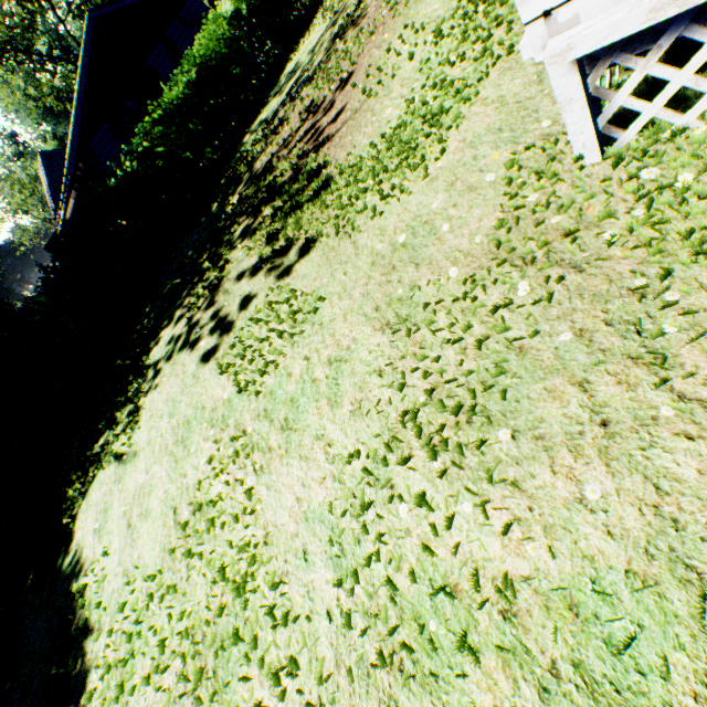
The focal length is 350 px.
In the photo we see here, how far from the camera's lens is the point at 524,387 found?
2203mm

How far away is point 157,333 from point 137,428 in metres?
2.72

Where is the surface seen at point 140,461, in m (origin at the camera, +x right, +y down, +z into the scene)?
(-3.31, 1.68, 5.50)

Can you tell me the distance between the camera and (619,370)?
74.8 inches

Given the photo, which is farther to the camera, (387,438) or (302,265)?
(302,265)

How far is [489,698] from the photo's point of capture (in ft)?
5.58

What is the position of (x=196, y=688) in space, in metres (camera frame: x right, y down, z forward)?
(-1.30, 2.77, 2.92)

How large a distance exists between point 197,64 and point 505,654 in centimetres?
1575

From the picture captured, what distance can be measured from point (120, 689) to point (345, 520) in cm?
279

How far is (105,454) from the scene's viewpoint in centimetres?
671

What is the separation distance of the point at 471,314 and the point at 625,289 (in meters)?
0.94

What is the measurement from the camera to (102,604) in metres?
4.33

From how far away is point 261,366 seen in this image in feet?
14.3

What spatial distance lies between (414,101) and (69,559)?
28.8 feet

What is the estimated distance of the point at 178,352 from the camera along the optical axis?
258 inches

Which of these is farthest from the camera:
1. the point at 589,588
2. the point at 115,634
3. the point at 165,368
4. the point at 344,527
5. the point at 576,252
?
the point at 165,368

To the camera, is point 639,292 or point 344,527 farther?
point 344,527

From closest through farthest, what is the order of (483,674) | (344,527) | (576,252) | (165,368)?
(483,674), (576,252), (344,527), (165,368)

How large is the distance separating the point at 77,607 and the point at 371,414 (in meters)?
4.88

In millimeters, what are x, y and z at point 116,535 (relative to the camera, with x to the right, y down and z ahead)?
(-3299, 2530, 4922)

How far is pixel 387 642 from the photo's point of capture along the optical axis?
2.16 meters

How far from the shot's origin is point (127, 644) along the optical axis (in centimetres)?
362

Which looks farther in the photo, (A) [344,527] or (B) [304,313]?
(B) [304,313]
